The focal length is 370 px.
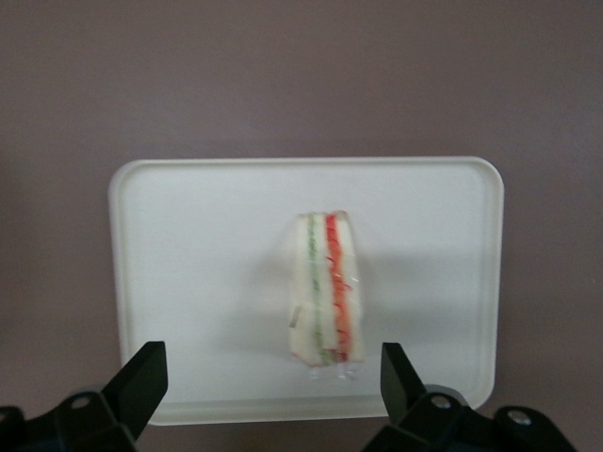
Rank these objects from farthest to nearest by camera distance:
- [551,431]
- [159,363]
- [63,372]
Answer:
[63,372]
[159,363]
[551,431]

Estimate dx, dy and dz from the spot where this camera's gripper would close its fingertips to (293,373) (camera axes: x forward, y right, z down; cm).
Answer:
(21.4, 0.1, 9.5)

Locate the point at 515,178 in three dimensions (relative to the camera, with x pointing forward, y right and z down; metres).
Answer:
(0.367, 0.214, -0.053)

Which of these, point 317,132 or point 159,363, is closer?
point 159,363

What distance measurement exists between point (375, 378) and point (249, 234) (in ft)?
0.65

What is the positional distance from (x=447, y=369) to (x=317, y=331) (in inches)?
7.28

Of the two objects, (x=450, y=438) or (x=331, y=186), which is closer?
(x=450, y=438)

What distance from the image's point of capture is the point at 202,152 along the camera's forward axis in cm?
35.1

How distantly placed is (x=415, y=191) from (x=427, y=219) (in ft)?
0.10

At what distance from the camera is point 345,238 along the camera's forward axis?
345 millimetres

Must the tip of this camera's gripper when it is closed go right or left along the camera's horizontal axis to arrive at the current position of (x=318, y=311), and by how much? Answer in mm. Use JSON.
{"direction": "right", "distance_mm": 24}

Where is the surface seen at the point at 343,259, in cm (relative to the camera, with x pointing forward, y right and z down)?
(32.7, 3.5, 2.5)

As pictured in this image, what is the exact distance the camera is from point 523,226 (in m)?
0.37

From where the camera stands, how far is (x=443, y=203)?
0.37m

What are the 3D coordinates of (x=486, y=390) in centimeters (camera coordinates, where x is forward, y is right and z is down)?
(38.8, 19.5, 17.1)

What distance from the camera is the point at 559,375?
1.286 ft

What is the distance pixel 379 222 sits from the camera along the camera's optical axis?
1.197ft

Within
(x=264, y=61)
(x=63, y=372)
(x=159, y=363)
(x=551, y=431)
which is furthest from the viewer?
(x=63, y=372)

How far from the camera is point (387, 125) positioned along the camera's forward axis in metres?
0.36

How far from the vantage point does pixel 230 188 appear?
35.4cm

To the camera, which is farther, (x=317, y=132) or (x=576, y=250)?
(x=576, y=250)

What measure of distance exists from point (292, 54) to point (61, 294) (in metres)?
0.33

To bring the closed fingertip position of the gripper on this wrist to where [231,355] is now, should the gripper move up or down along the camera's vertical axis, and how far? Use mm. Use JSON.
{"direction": "down", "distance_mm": 75}

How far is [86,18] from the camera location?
334 millimetres

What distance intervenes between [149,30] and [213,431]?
0.40 m

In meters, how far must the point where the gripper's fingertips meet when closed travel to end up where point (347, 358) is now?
0.13

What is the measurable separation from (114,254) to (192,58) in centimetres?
20.3
